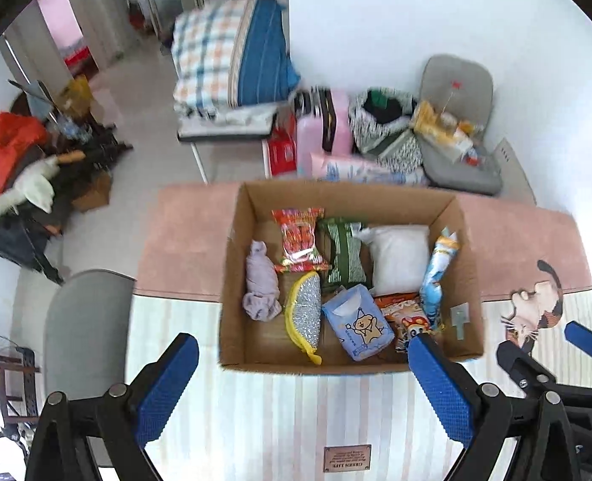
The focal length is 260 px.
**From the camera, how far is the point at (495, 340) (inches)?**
Roughly 12.6 in from the viewpoint.

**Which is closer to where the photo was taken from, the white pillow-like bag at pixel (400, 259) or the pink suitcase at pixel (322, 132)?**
I'd say the white pillow-like bag.

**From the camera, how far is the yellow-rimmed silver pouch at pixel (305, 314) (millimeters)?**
The camera is 313 mm from the yellow-rimmed silver pouch at pixel (305, 314).

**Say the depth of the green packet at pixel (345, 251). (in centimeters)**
The green packet at pixel (345, 251) sits about 34.4 cm away.

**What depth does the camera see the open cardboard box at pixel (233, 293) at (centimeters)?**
Close to 30.1 cm.

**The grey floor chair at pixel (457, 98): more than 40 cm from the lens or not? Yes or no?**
yes

